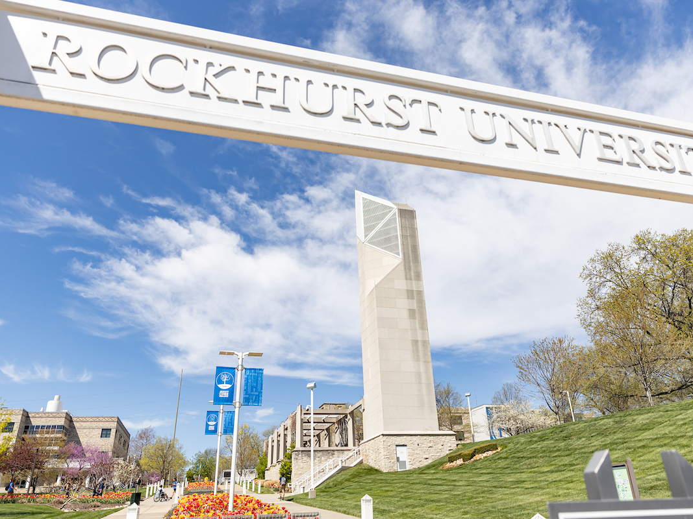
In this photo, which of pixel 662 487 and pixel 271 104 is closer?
pixel 271 104

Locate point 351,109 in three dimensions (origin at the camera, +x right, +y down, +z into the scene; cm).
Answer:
(3, -92, 280)

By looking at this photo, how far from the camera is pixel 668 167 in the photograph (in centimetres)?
323

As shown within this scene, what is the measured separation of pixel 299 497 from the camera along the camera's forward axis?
26160mm

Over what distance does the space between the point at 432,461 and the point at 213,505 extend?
59.1ft

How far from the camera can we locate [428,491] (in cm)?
1806

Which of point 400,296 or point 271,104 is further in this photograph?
point 400,296

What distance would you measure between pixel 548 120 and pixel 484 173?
2.38 ft

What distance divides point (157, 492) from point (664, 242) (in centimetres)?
3928

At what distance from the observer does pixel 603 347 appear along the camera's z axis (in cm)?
2649

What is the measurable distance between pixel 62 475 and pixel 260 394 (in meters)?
45.0

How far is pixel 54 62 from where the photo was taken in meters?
2.41

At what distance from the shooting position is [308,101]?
2.74 meters

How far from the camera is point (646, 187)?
3.11m

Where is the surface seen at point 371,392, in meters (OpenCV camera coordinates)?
(1.70, 9.01, 30.80)

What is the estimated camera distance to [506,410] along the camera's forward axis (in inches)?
1934

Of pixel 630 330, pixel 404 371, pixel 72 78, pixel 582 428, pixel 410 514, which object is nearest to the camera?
pixel 72 78

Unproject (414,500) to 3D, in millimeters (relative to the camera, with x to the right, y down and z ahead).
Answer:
(2493, 8856, 16616)

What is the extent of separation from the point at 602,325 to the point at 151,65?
29.1 m

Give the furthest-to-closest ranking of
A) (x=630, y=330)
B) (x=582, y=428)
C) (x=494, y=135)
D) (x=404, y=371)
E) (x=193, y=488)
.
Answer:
(x=193, y=488) → (x=404, y=371) → (x=630, y=330) → (x=582, y=428) → (x=494, y=135)

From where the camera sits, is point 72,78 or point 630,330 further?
point 630,330

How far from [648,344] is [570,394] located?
675 cm

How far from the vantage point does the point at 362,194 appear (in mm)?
37663
